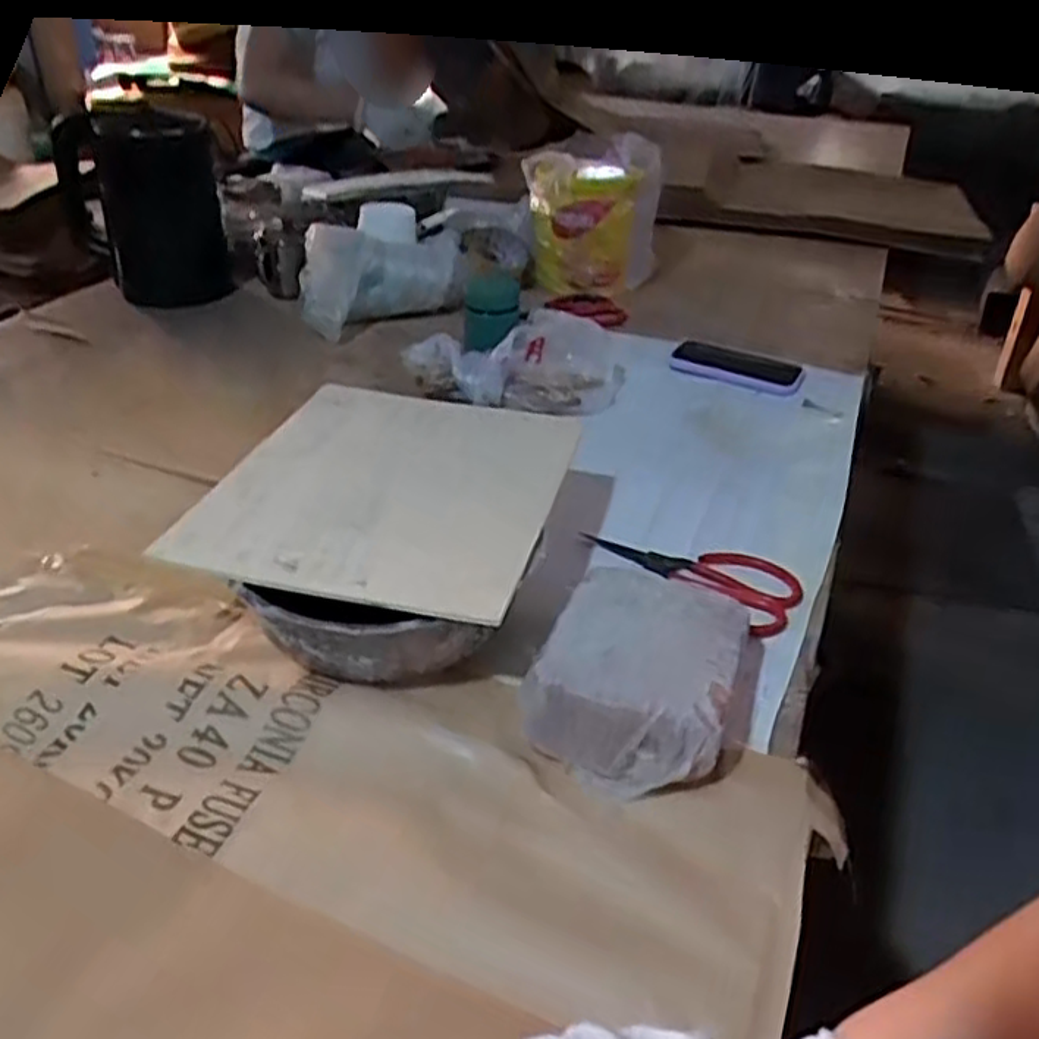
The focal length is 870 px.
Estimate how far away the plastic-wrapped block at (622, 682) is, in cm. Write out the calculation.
Opposite edges: (677, 579), (613, 796)
Real size ≈ 14.4 cm
Size in the image = sqrt((677 - 613)^2 + (796 - 579)^2) = 226 px
Depth = focal length * real size / size in the image = 870 * 14.4 / 226 = 55.4 cm
